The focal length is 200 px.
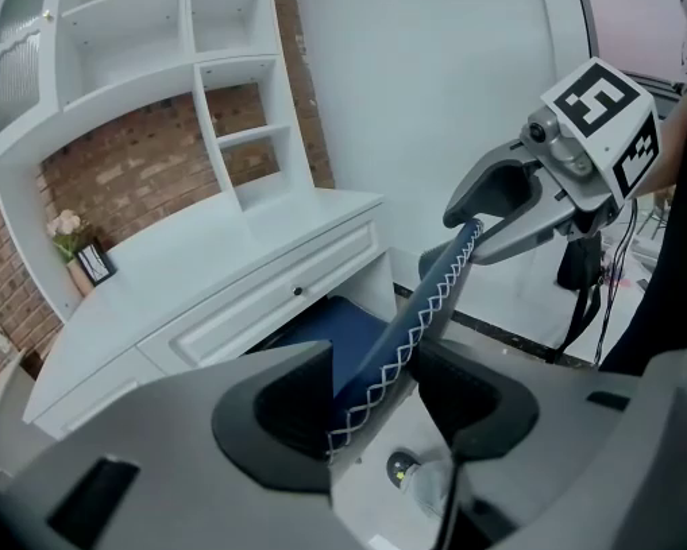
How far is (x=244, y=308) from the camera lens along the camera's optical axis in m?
0.378

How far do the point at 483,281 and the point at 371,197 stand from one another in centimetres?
59.3

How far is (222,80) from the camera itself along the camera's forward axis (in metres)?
0.485

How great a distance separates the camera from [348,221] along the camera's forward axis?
462 millimetres

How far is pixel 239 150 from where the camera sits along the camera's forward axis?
77.3cm

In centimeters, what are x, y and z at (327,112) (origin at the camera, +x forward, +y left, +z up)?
(86.1, 10.9, 83.6)

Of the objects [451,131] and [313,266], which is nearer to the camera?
[313,266]

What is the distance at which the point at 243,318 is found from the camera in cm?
38.6

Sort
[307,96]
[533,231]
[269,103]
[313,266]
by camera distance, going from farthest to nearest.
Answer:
[307,96] → [269,103] → [313,266] → [533,231]

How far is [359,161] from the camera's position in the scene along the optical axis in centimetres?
90.1

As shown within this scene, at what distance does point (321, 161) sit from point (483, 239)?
1.113 metres

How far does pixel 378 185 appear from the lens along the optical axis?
901mm

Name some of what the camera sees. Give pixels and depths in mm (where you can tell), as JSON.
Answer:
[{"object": "blue seat", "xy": [331, 340]}, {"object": "white desk", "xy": [203, 293], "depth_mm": 323}]

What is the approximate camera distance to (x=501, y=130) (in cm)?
38.9

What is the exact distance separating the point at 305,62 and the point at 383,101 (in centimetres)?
57.1

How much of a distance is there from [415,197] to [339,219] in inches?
19.95

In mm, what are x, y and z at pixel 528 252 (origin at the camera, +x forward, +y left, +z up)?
(515, -616, 56)
